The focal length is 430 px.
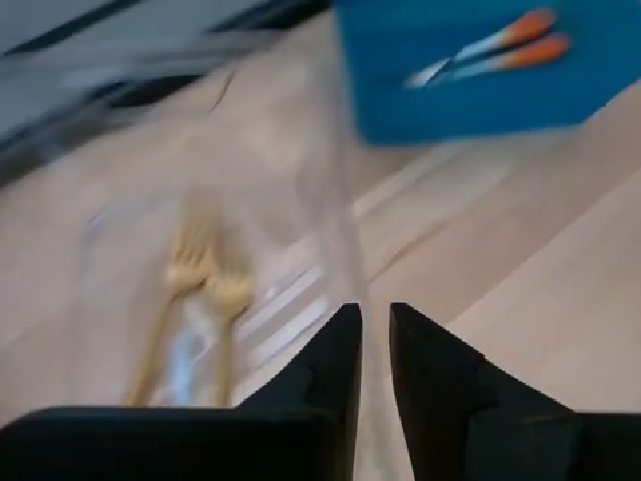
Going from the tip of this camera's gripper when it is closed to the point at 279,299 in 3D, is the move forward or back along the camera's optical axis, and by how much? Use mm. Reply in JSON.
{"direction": "forward", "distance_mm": 144}

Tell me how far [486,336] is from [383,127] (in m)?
0.138

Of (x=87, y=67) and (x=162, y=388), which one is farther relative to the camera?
(x=87, y=67)

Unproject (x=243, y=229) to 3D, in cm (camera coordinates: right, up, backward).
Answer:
(-4.8, 0.7, -27.1)

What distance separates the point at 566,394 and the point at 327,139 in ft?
0.693

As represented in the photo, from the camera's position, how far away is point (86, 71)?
305 mm

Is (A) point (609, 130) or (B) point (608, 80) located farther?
(A) point (609, 130)

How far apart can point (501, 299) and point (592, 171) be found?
0.379 feet

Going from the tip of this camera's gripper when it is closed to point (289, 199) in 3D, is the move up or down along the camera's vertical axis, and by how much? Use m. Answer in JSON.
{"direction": "up", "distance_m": 0.046}

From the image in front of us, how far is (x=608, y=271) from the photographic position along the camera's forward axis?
25.7 cm

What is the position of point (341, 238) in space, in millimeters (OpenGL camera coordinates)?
(13, 1, -268)

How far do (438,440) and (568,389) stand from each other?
8.15 inches

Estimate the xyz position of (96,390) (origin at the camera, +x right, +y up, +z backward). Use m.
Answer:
(-0.121, -0.081, -0.235)

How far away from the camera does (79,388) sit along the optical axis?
23.6 cm

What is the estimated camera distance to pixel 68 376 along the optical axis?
0.238 metres

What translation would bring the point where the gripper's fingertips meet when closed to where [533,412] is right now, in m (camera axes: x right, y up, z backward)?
(0.015, -0.002, 0.054)

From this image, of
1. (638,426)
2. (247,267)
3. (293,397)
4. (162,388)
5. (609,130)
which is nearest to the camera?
(638,426)

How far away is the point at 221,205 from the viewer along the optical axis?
27.7cm

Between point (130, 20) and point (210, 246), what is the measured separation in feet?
0.639

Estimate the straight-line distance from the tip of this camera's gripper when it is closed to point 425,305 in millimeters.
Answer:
151

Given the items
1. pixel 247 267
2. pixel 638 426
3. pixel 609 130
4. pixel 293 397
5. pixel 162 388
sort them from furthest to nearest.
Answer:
pixel 609 130, pixel 247 267, pixel 162 388, pixel 293 397, pixel 638 426

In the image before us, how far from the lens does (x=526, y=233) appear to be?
0.267m

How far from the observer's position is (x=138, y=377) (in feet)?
0.772

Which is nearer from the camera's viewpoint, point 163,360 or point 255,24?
point 163,360

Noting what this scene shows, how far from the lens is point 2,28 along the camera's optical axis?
1.101 feet

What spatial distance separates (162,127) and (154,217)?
0.224 feet

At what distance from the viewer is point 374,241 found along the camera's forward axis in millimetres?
267
